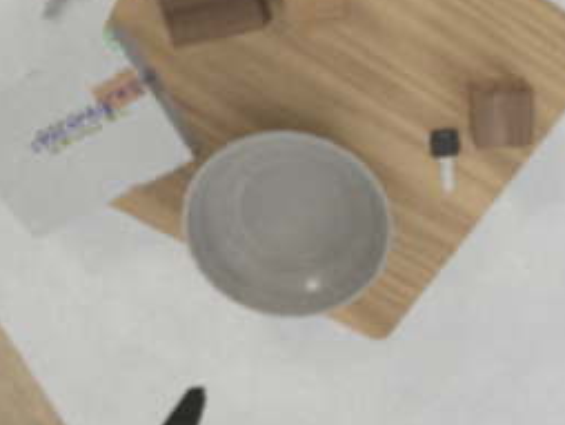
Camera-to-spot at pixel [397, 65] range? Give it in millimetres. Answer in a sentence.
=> The distance from the camera to the spot at pixel [397, 65] is 404 mm.
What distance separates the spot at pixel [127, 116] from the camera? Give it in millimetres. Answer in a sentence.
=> Relative to the camera, the spot at pixel [127, 116] sits at a depth of 411 mm.
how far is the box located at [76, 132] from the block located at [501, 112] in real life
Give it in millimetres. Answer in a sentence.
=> The Euclidean distance from the block located at [501, 112] to the box located at [76, 132] measures 264 mm.
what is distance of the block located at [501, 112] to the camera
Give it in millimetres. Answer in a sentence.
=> Measured from the camera, the block located at [501, 112] is 374 mm away.
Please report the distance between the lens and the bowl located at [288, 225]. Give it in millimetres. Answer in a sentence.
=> The distance between the lens and the bowl located at [288, 225] is 459 mm.
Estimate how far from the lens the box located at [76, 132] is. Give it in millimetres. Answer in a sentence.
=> Relative to the camera, the box located at [76, 132] sits at a depth of 420 mm.
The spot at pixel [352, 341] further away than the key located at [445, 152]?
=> Yes
